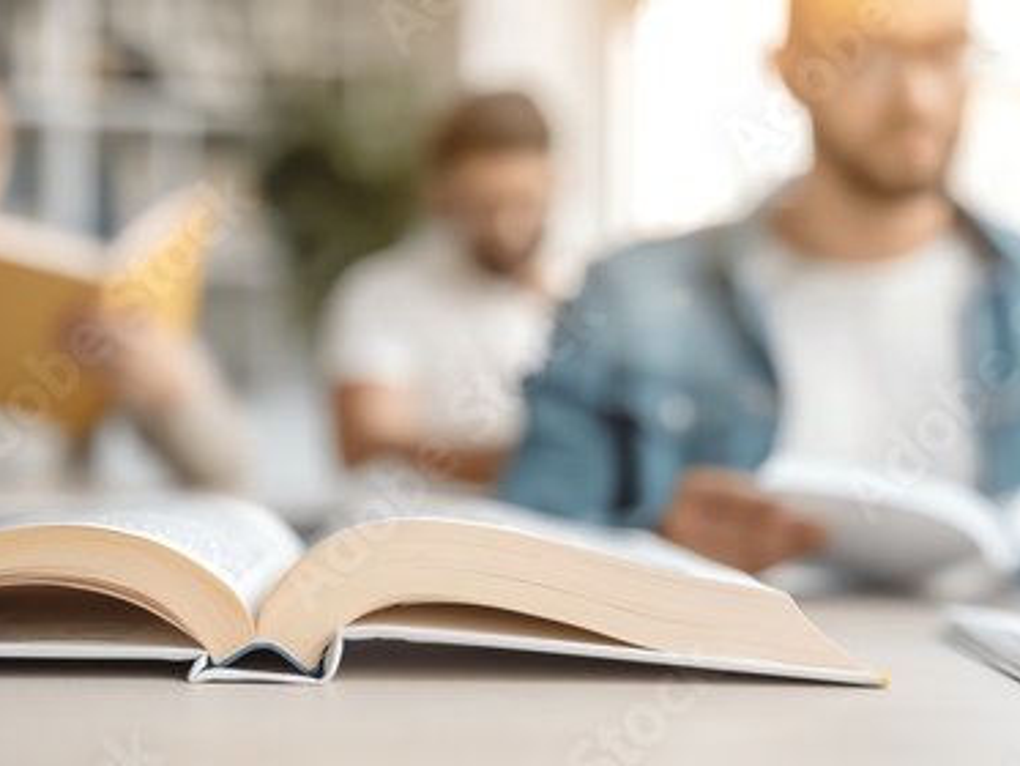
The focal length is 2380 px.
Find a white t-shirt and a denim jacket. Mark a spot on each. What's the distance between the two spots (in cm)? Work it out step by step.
White t-shirt: pixel (873, 357), depth ~ 193.7 cm
Denim jacket: pixel (723, 381), depth ~ 193.3 cm
Offset in the image plane ~ 12.4 cm
Depth offset = 193.7 - 193.3 = 0.4 cm
Total distance = sqrt(offset in the image plane**2 + depth offset**2) = sqrt(12.4**2 + 0.4**2) = 12.4 cm
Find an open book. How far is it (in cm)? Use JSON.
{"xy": [56, 294], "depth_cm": 228.7}
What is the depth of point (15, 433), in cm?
289.3
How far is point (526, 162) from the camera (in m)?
2.673
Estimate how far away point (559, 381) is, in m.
1.902
